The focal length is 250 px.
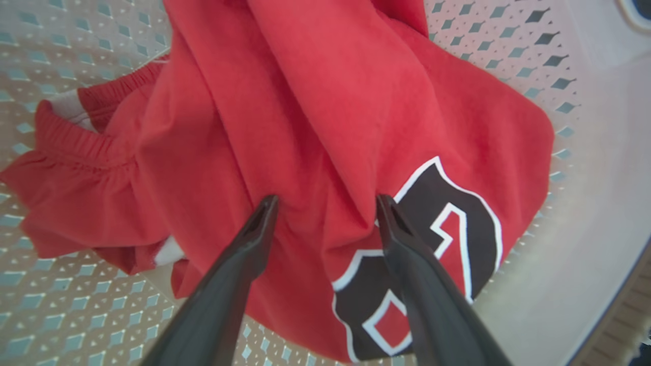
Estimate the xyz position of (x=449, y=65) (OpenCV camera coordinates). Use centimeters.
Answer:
(7.6, -8.1, 15.1)

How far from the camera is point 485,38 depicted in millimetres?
143

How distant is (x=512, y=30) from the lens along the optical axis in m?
0.13

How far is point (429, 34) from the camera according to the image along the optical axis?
6.54 inches

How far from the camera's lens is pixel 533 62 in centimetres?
13.2

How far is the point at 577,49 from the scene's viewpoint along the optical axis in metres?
0.11

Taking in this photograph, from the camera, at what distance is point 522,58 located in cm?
13.5

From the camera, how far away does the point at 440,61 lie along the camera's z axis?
151 millimetres

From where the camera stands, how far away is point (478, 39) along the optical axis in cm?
14.6

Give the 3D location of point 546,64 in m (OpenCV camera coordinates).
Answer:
(0.118, -0.071, 0.127)

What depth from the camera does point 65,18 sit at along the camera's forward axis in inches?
4.42
